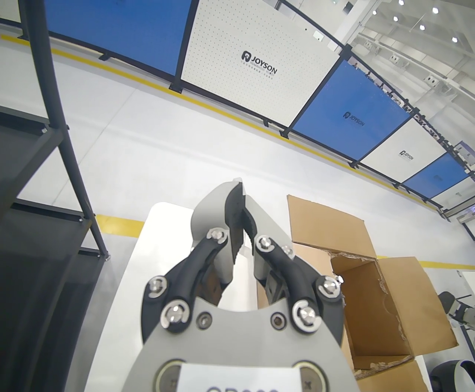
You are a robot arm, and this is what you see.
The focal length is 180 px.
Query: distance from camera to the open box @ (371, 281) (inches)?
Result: 18.1
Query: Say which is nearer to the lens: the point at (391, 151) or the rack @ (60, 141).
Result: rack @ (60, 141)
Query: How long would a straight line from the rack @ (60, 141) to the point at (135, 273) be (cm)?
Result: 29.0
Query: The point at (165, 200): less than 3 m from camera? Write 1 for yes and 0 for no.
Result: 1
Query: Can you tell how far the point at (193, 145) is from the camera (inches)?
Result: 61.1
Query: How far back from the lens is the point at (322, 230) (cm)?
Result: 42.8
